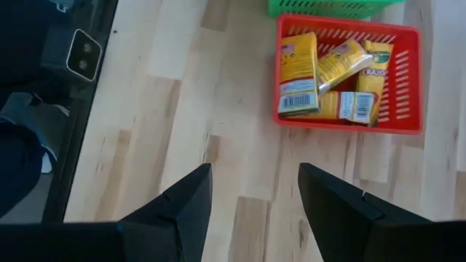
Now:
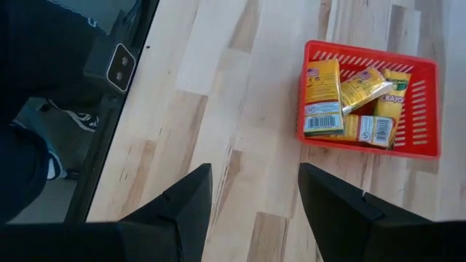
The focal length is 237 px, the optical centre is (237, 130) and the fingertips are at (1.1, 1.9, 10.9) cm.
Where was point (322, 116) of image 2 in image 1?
[296, 94]
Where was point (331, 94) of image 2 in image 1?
[306, 71]
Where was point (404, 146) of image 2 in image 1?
[388, 121]
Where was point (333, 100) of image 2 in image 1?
[309, 77]
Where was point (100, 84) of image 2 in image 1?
[62, 75]
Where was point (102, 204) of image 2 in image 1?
[79, 198]
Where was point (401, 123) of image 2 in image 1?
[384, 97]
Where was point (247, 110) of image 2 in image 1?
[224, 92]
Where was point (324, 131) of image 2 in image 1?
[298, 110]
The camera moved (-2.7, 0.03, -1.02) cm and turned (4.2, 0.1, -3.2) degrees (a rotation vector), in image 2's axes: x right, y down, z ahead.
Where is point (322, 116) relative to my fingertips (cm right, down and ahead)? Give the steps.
In image 1: (296, 94)
Lens distortion: small
Corrected for the turn = (296, 94) rotated by (-4.2, -0.1, 3.2) degrees = (297, 115)
Parallax in x = 297 - 322 = -25 px
Pixels from centre = 297 - 237 = 60 px
Depth = (focal length × move right - pixels from centre × move ahead) / parallax = (237 × (-2.7) - 60 × (-1.02)) / (-25) = (-639.9 - (-61.2)) / (-25) = -578.7 / (-25) = 23.1 cm
Right of the camera = (x - centre x) × depth / focal length = (322 - 237) × 23.1 / 237 = 8.3 cm
Down from the camera = (y - centre y) × depth / focal length = (116 - 130) × 23.1 / 237 = -1.4 cm
Offset = (right, down, depth) - fingertips = (8.3, -1.4, 23.1) - (1.1, 1.9, 10.9) = (7.2, -3.3, 12.2) cm
Would the fingertips close on that exact spot? no
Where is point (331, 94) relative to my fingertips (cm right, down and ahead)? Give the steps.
In image 1: (306, 71)
Lens distortion: small
Corrected for the turn = (306, 71) rotated by (-4.2, -0.1, 3.2) degrees = (307, 93)
Parallax in x = 307 - 331 = -24 px
Pixels from centre = 307 - 237 = 70 px
Depth = (focal length × move right - pixels from centre × move ahead) / parallax = (237 × (-2.7) - 70 × (-1.02)) / (-24) = (-639.9 - (-71.4)) / (-24) = -568.5 / (-24) = 23.7 cm
Right of the camera = (x - centre x) × depth / focal length = (331 - 237) × 23.7 / 237 = 9.4 cm
Down from the camera = (y - centre y) × depth / focal length = (94 - 130) × 23.7 / 237 = -3.6 cm
Offset = (right, down, depth) - fingertips = (9.4, -3.6, 23.7) - (1.1, 1.9, 10.9) = (8.3, -5.5, 12.8) cm
Would the fingertips close on that exact spot? no
